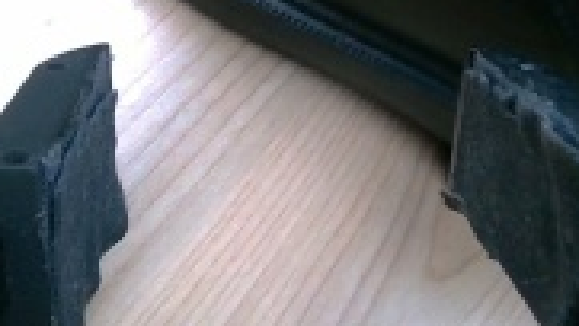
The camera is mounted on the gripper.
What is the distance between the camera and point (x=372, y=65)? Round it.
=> 6 inches
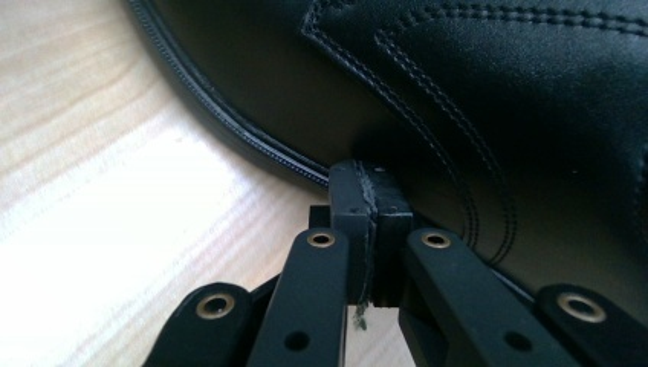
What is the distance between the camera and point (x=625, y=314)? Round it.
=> 2 inches
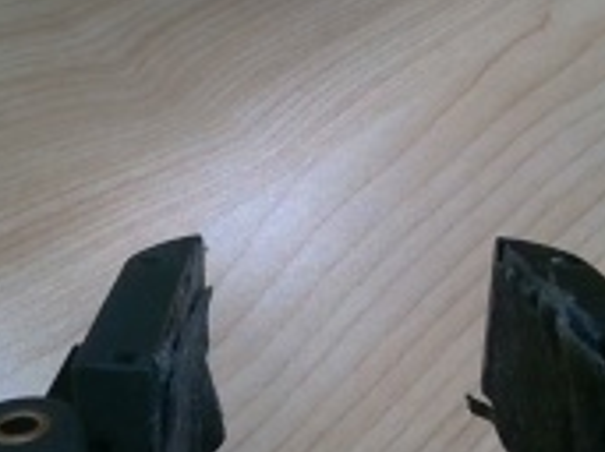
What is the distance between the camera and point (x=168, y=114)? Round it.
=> 7 inches
